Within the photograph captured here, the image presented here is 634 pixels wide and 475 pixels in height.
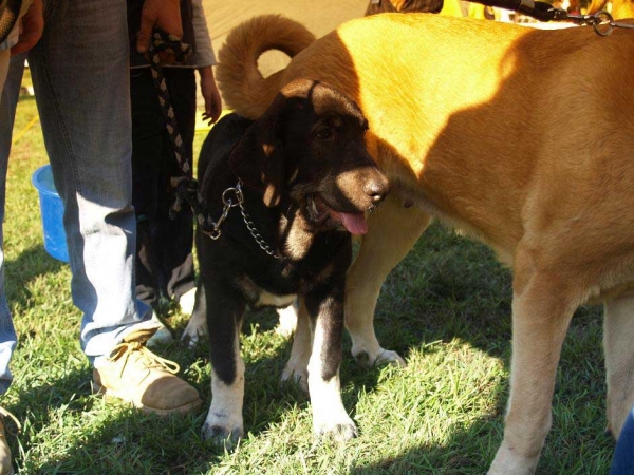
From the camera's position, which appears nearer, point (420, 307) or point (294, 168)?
point (294, 168)

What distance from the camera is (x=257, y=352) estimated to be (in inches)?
126

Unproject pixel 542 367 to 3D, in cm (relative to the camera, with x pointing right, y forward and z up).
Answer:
(66, 222, -38)

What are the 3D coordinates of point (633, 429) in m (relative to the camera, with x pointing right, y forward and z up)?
(0.64, 1.53, -0.39)

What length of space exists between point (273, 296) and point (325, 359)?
29 cm

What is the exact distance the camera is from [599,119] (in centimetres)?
220

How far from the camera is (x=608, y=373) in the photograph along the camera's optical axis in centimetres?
252

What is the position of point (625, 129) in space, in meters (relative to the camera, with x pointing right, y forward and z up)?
(0.88, 2.14, 0.31)

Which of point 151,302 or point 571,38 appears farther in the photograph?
point 151,302

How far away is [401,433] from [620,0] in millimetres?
1785

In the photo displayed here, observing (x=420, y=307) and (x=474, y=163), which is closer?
(x=474, y=163)

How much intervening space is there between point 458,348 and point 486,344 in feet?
0.49

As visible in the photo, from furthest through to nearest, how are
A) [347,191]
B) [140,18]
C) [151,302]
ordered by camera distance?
[151,302], [140,18], [347,191]

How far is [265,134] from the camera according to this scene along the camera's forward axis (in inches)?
93.0

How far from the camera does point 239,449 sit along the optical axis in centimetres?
246

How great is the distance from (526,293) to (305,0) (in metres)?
6.60

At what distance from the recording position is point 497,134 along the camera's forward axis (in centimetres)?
241

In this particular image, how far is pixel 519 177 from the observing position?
2373 millimetres

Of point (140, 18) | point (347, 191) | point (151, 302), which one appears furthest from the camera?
point (151, 302)

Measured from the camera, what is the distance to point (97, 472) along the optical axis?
7.67 ft

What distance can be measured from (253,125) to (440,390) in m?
1.19

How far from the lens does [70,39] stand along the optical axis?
2.42m

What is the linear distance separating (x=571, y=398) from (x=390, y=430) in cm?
72
